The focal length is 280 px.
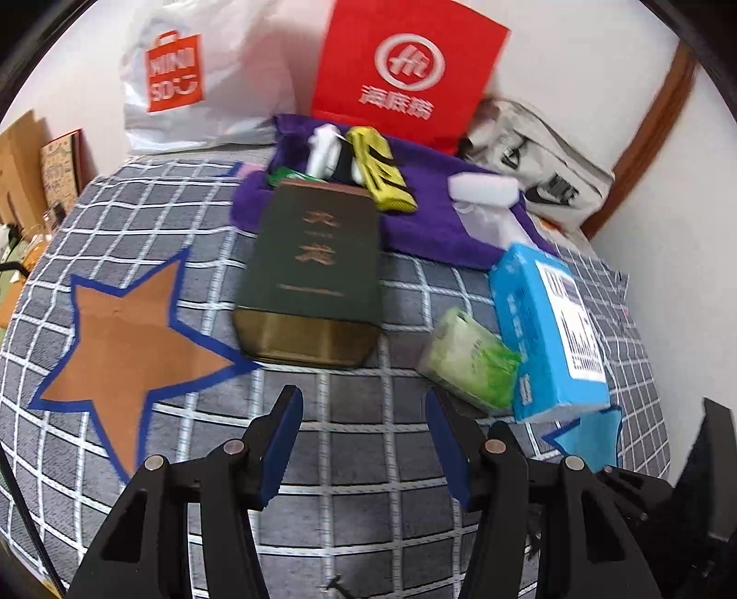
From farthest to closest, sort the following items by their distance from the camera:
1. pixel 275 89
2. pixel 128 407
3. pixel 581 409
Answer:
pixel 275 89 → pixel 581 409 → pixel 128 407

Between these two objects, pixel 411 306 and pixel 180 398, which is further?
pixel 411 306

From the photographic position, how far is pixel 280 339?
15.2 cm

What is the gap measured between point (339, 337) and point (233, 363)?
0.076 m

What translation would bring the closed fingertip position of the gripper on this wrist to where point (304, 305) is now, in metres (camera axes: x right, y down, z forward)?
(-0.028, -0.042, 0.003)

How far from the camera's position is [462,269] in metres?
0.276

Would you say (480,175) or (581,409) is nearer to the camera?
(581,409)

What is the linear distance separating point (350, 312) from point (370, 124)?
33.3 cm

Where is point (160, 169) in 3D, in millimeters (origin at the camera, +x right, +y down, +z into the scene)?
(-250, -185, 243)

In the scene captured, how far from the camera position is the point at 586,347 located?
18.6 cm

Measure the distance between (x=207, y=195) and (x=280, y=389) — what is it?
0.217 meters

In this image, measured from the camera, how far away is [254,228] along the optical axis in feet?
0.734

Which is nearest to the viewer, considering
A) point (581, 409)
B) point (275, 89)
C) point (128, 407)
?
point (128, 407)

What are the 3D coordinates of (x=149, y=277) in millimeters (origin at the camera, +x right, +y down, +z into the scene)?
(-173, -35, 179)

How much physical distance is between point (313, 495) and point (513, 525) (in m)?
0.125

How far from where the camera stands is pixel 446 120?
0.318m

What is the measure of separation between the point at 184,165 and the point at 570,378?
44.5 centimetres

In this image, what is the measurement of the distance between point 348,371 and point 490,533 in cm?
14.9

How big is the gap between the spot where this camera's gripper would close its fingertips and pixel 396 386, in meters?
0.065

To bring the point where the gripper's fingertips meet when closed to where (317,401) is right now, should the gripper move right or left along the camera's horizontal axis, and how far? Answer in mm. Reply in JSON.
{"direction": "left", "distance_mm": 29}

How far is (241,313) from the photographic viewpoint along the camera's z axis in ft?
0.422

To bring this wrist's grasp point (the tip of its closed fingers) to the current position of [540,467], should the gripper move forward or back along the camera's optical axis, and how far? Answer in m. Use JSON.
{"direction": "back", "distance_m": 0.064}

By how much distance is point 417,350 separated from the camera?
210 millimetres

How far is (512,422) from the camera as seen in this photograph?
19.8 cm

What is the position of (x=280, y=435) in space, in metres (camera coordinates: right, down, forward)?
(-0.028, 0.038, 0.086)

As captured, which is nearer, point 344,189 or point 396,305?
point 344,189

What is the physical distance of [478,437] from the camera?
8.1 cm
